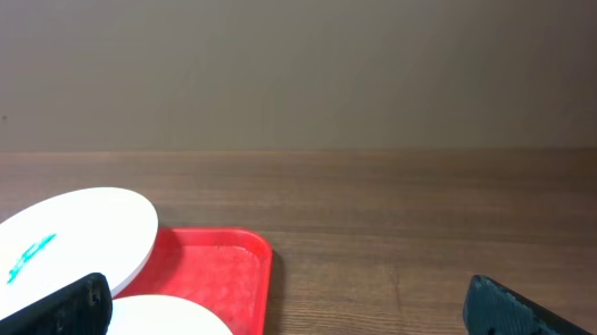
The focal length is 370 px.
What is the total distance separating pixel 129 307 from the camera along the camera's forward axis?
0.301m

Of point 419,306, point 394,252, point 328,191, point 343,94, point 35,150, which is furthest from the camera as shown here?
point 35,150

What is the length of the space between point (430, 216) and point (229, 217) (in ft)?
0.783

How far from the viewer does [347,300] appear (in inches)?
13.01

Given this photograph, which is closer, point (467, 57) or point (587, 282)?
point (587, 282)

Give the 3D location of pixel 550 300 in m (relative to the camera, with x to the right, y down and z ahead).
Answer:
(0.217, 0.114, 0.324)

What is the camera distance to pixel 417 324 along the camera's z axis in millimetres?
306

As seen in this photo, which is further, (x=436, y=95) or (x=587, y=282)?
(x=436, y=95)

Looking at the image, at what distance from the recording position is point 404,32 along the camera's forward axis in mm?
520

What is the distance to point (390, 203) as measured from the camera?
0.462 m

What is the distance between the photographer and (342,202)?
1.536 feet

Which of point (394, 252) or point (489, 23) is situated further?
point (489, 23)

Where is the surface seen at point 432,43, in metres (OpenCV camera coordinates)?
(0.191, -0.177, 0.525)

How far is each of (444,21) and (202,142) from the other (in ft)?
1.366

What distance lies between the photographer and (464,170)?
52.9cm

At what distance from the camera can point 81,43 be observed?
21.97 inches

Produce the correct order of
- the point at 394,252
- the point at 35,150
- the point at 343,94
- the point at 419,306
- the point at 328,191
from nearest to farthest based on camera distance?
the point at 419,306 < the point at 394,252 < the point at 328,191 < the point at 343,94 < the point at 35,150

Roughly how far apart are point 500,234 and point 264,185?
29.1 cm

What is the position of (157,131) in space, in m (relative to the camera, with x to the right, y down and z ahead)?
(-0.242, -0.062, 0.622)

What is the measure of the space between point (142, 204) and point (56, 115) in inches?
14.06

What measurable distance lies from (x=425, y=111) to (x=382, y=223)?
23.2 centimetres

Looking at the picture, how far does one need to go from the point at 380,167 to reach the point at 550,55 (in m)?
0.285

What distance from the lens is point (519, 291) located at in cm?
33.4
